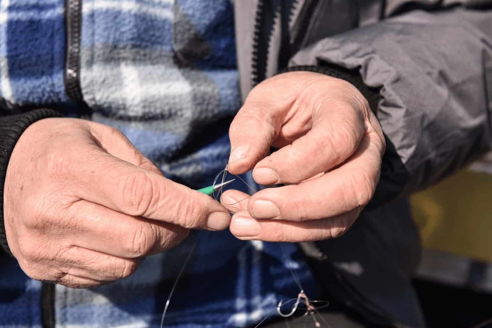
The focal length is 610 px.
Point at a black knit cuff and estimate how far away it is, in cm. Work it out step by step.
Position in the image: (346, 76)
Opposite edges: (290, 67), (380, 96)
Apparent size = √((380 - 290)² + (96 - 67)²) = 95 px
Real size ≈ 5.6 cm
Depth = focal length × real size / apparent size = 610 × 5.6 / 95 = 36.0 cm
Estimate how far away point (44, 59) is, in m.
0.342
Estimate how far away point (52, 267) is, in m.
0.296
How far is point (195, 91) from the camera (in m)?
0.362
